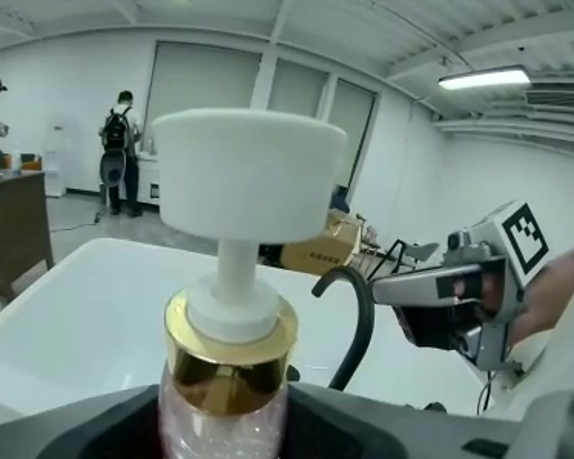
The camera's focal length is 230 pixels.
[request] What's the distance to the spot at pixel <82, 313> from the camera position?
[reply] Approximately 0.42 m.
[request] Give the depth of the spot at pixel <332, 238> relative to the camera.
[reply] That's 2.47 m.
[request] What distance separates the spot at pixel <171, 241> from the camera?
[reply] Roughly 2.34 m.
